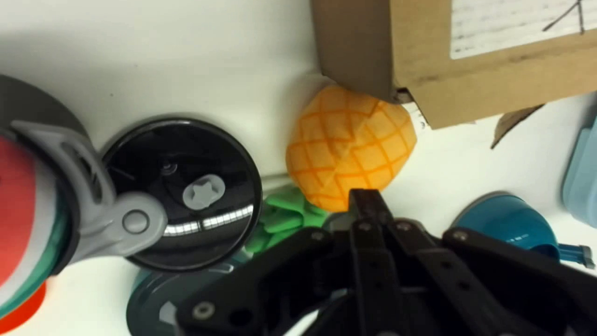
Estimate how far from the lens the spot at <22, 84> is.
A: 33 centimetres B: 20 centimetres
B
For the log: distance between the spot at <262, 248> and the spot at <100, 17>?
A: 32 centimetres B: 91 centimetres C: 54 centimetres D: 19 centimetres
D
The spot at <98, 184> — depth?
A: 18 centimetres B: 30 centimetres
A
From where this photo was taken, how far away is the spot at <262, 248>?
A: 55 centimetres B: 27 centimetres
B
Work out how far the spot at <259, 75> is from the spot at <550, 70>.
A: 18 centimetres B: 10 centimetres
A
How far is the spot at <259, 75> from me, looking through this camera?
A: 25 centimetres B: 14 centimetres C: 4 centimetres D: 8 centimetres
A
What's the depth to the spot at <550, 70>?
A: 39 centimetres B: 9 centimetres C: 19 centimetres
C
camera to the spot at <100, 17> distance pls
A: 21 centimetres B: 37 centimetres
A
